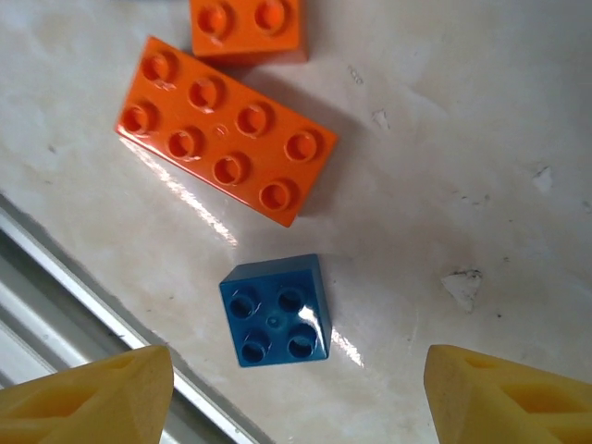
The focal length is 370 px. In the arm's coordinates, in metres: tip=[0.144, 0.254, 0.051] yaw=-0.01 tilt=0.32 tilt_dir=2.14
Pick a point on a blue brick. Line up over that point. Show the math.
Blue brick: pixel (274, 298)
Where the gripper would land: (311, 321)
Gap right in the image ≈ -0.012 m
Gap up in the image ≈ 0.008 m
Image right, in the arm's axes = (cos(yaw), sin(yaw)) = (cos(-0.01), sin(-0.01)) = (1.000, -0.010)
Image up, in the arm's axes = (-sin(yaw), cos(yaw)) = (0.010, 1.000)
Move = gap right * image right + gap up * image up = -0.012 * (1.000, -0.010) + 0.008 * (0.010, 1.000) = (-0.012, 0.008) m
Target = tip + move = (0.144, 0.254) + (-0.012, 0.008) = (0.132, 0.262) m
Length of the move = sqrt((-0.012)^2 + 0.008^2) = 0.014 m
Lined up before the move (within 0.02 m)? 0.014 < 0.02, so yes
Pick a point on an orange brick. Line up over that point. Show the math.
Orange brick: pixel (262, 153)
Where the gripper would land: (311, 321)
Gap right in the image ≈ -0.015 m
Gap up in the image ≈ 0.054 m
Image right, in the arm's axes = (cos(yaw), sin(yaw)) = (cos(-0.01), sin(-0.01)) = (1.000, -0.010)
Image up, in the arm's axes = (-sin(yaw), cos(yaw)) = (0.010, 1.000)
Move = gap right * image right + gap up * image up = -0.015 * (1.000, -0.010) + 0.054 * (0.010, 1.000) = (-0.014, 0.054) m
Target = tip + move = (0.144, 0.254) + (-0.014, 0.054) = (0.130, 0.308) m
Length of the move = sqrt((-0.014)^2 + 0.054^2) = 0.056 m
Lined up before the move (within 0.02 m)? 0.056 >= 0.02, so no
